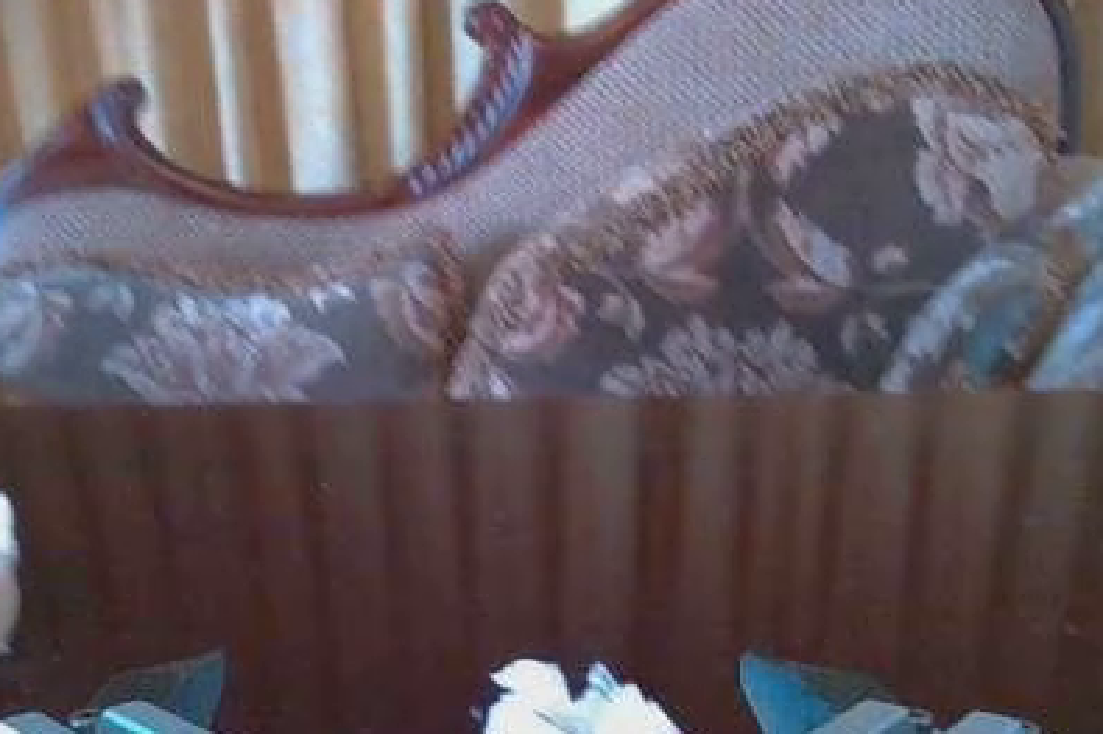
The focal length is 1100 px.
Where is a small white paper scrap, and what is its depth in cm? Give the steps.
Location: (540, 724)
Edges: (487, 714), (665, 714)
Apparent size = 665 - 487 = 178 px
True size ≈ 4.7 cm
Depth = focal length · true size / apparent size = 1100 · 4.7 / 178 = 29.0 cm
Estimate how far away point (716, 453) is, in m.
0.436
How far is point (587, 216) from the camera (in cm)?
141.4
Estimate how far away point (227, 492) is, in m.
0.428
